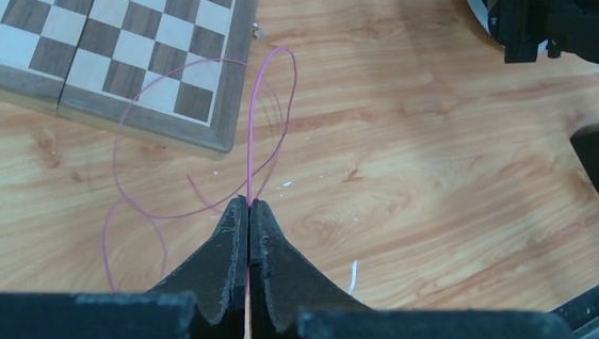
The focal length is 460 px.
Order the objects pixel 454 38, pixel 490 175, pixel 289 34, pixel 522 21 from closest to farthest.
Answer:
pixel 522 21 < pixel 289 34 < pixel 490 175 < pixel 454 38

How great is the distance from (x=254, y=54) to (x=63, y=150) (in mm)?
206

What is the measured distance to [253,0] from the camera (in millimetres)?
447

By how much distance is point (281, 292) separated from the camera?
7.9 cm

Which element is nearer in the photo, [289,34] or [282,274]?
[282,274]

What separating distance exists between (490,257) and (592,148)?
23.9 cm

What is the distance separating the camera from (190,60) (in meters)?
0.396

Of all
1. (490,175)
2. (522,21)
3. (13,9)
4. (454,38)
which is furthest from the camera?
(454,38)

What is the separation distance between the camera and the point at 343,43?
0.519 m

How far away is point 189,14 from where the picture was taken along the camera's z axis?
16.11 inches

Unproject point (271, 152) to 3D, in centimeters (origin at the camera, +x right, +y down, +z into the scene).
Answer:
(-2.8, -1.6, 43.7)

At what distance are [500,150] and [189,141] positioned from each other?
0.393 meters

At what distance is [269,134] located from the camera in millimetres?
442

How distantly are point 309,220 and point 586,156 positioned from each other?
427 millimetres

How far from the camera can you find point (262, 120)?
0.442 m

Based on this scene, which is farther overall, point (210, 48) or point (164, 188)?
point (210, 48)

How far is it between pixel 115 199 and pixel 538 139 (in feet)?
1.742

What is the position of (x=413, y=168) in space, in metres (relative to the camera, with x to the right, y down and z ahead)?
(0.121, -0.001, 0.512)

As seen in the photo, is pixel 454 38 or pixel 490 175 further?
pixel 454 38

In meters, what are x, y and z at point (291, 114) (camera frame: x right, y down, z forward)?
(-0.009, -0.055, 0.460)

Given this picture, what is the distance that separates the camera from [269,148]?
437mm

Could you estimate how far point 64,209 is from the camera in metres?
0.339

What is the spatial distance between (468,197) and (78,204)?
0.408 metres
